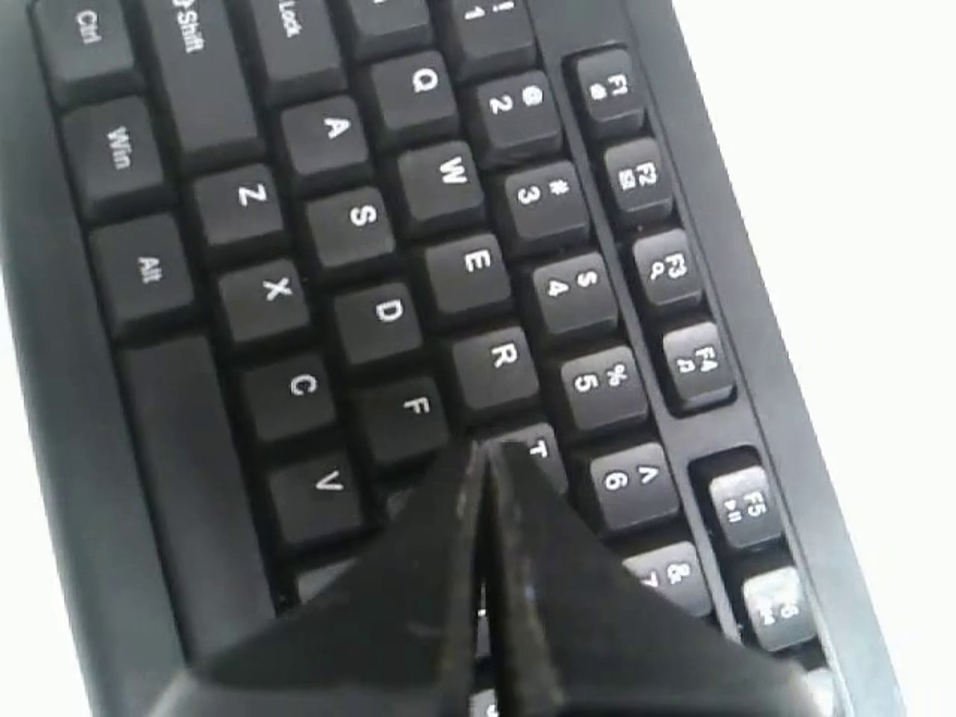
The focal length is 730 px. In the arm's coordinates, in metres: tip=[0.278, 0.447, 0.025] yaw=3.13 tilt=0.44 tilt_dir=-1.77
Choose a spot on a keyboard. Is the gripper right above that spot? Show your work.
Keyboard: at (326, 239)
Spot straight below the gripper: (476, 517)
Gap right in the picture ≈ -0.030 m
Gap up in the picture ≈ 0.051 m
Picture right, in the arm's axes = (cos(yaw), sin(yaw)) = (cos(3.13), sin(3.13)) = (-1.000, 0.012)
Picture up, in the arm's axes = (-sin(yaw), cos(yaw)) = (-0.012, -1.000)
Move = gap right × picture right + gap up × picture up = -0.030 × (-1.000, 0.012) + 0.051 × (-0.012, -1.000) = (0.029, -0.051) m
Target = tip + move = (0.278, 0.447) + (0.029, -0.051) = (0.307, 0.396) m
Distance to move = √(0.029² + (-0.051)²) = 0.059 m
Lined up (within 0.02 m)? 0.059 ≥ 0.02, so no
